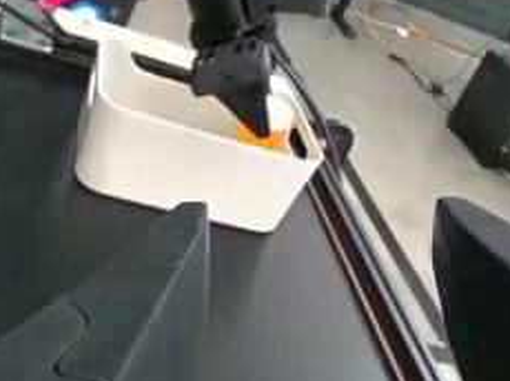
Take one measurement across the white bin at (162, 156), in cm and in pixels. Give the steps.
Actual span: about 18.3 cm
Edge pixels: (85, 103), (284, 211)
Span in the image = sqrt((284 - 85)^2 + (211 - 103)^2) = 226 px
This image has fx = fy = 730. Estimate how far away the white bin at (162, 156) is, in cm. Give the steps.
Distance = focal length * actual span / span in the image = 730 * 18.3 / 226 = 59.1 cm
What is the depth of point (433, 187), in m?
3.182
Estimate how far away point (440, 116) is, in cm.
414.5
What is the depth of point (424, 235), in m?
2.734
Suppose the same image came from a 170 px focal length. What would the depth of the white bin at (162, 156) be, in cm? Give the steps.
Distance = focal length * actual span / span in the image = 170 * 18.3 / 226 = 13.8 cm
